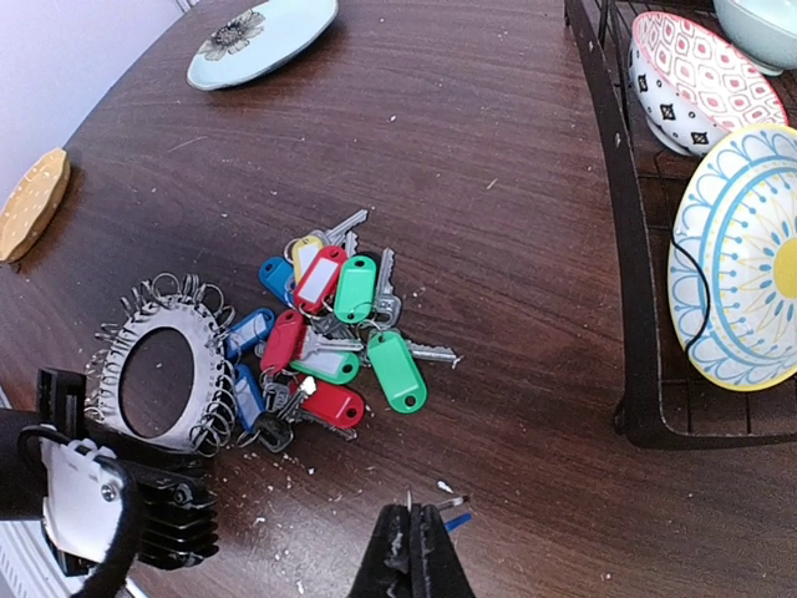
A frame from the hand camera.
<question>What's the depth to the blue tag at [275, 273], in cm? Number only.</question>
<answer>28.2</answer>
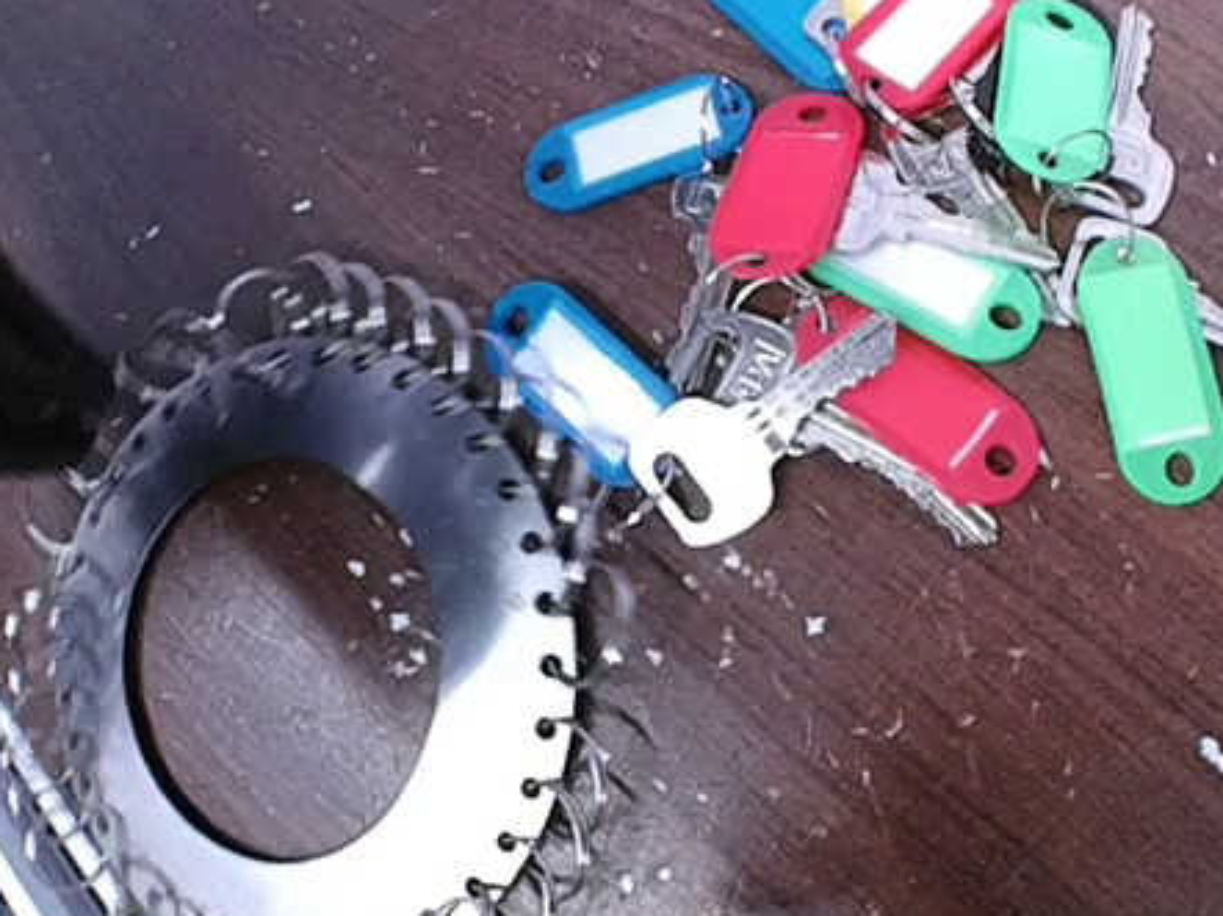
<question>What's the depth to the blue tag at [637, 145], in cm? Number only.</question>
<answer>18.0</answer>
